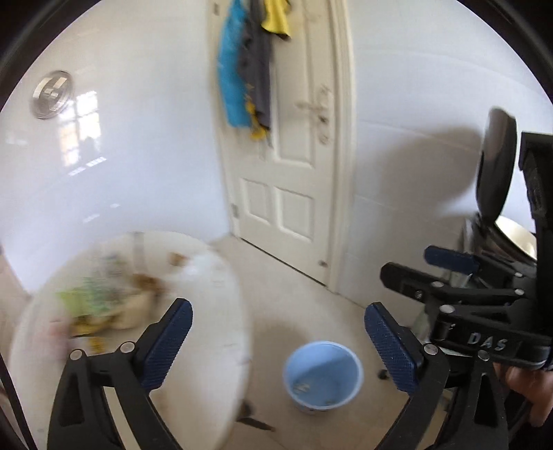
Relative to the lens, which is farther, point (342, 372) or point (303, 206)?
point (303, 206)

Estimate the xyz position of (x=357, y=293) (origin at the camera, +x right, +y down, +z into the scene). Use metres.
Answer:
(0.408, 0.272, 1.092)

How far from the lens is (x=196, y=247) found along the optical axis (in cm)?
39.6

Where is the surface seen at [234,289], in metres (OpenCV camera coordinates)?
(-0.065, 0.068, 0.304)

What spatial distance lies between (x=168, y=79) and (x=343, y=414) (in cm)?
193.5

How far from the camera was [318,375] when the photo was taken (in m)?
0.77

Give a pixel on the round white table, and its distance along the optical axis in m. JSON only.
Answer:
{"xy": [221, 346], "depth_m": 0.227}

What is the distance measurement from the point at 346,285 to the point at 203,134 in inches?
51.41

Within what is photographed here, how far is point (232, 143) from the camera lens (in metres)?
1.27

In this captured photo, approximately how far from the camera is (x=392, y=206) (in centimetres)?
75.0

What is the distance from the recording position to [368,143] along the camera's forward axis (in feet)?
2.29

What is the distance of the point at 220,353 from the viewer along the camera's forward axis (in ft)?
0.72

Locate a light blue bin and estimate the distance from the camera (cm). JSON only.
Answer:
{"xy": [323, 376], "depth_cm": 77.1}

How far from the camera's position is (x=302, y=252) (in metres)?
1.27

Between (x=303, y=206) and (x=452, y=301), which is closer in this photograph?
(x=452, y=301)

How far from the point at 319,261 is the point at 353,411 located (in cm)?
78.8

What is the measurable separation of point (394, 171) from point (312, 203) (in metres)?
0.45

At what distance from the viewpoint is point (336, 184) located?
0.89 metres

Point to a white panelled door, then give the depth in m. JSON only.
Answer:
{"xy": [287, 180], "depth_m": 1.096}

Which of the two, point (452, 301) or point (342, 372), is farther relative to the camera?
point (342, 372)
